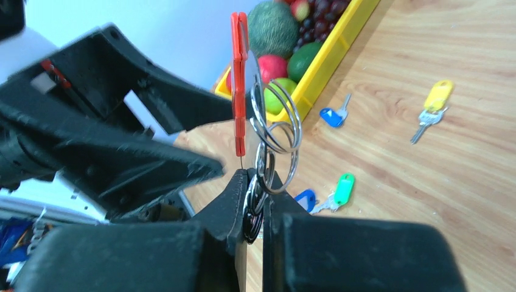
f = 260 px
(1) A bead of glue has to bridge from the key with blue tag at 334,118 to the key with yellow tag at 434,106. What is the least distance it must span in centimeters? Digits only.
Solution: 10.5
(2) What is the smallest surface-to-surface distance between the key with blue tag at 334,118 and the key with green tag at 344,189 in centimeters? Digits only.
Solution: 8.2
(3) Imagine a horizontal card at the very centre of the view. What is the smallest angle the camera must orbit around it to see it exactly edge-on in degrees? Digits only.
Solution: 41
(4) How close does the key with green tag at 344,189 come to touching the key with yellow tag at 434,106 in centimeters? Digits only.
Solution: 8.5
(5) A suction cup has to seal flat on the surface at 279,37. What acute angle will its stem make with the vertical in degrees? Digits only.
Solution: 80
